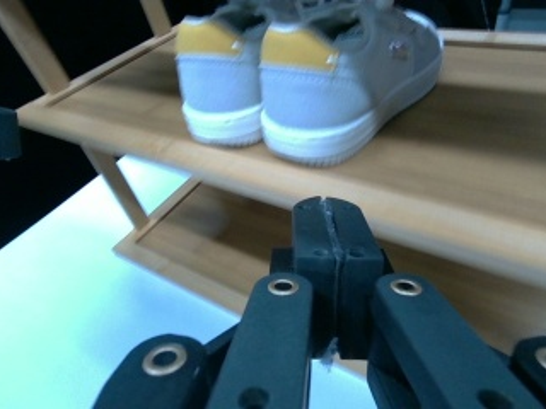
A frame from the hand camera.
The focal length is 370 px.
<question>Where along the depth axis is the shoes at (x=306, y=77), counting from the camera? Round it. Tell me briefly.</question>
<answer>Around 0.18 metres.</answer>
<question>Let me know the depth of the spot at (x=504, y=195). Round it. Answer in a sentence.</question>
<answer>The camera is 0.16 metres from the spot at (x=504, y=195).</answer>
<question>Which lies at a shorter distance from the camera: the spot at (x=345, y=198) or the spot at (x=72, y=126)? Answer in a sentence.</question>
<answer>The spot at (x=345, y=198) is the nearer one.</answer>
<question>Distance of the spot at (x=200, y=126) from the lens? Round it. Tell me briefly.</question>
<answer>0.22 metres from the camera.</answer>
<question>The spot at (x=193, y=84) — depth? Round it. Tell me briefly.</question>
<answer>Depth: 0.21 metres.</answer>
